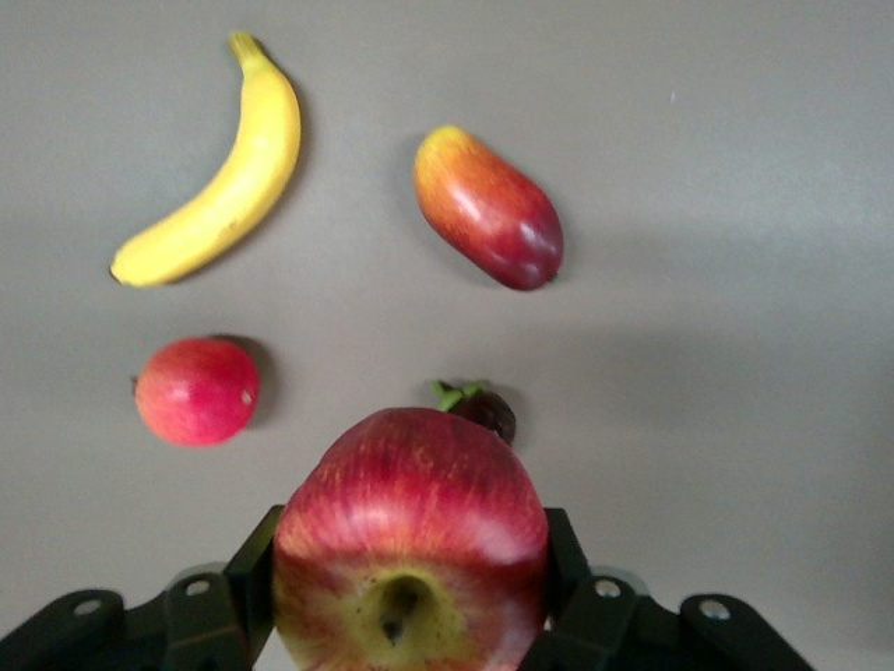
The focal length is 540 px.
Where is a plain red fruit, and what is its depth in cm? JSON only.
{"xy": [197, 390], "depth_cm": 35.6}
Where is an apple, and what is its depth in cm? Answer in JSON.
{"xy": [408, 537], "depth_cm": 11.5}
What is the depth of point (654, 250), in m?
0.39
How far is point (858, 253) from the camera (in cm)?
38.5
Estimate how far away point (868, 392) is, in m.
0.41
